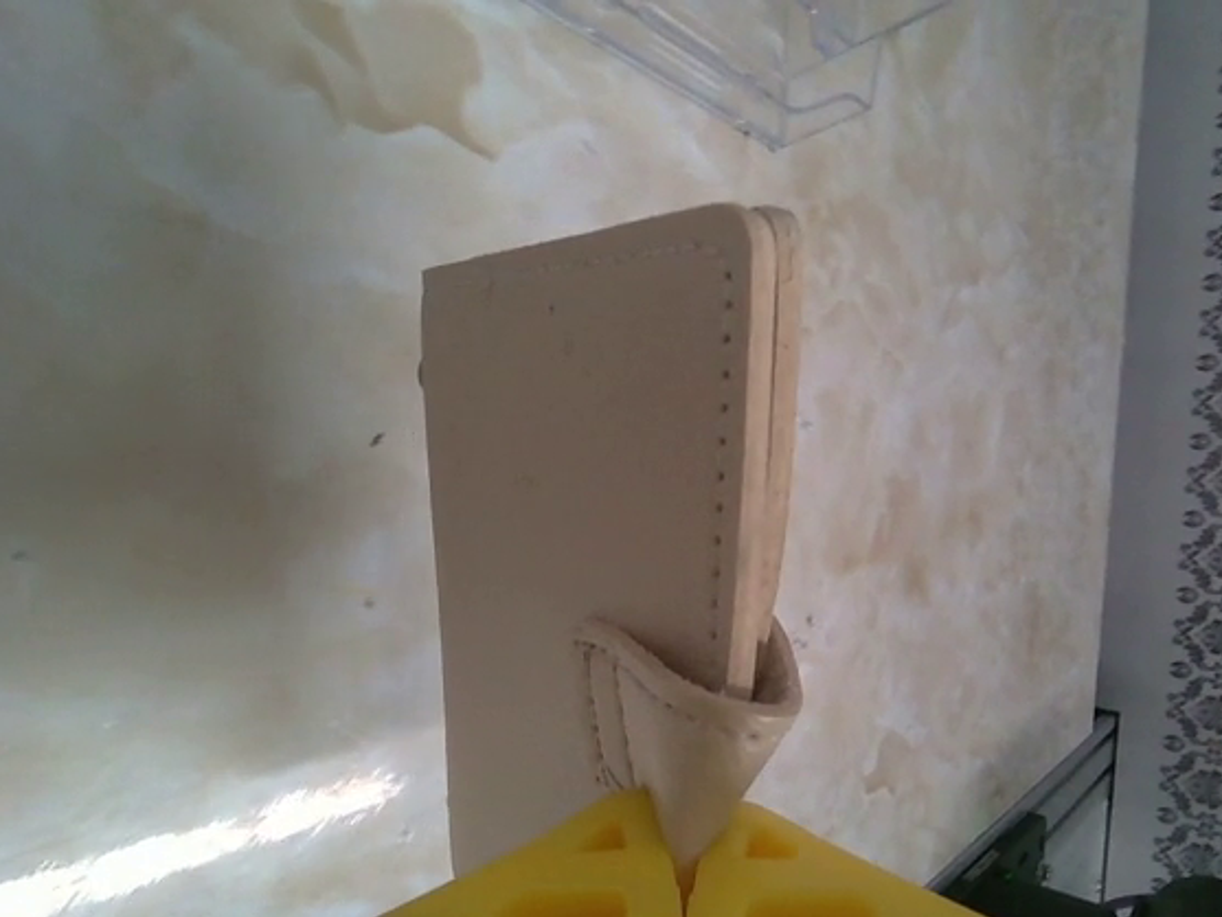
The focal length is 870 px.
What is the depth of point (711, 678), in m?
0.084
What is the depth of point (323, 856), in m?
0.166
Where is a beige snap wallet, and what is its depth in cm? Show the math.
Location: (613, 367)
Endpoints: (607, 232), (634, 784)
Size in the image = √((634 - 607)² + (784 - 232)²) = 553 px
Actual size ≈ 5.7 cm
Distance = focal length · actual size / size in the image = 870 · 5.7 / 553 = 9.0 cm
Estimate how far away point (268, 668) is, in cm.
15.5
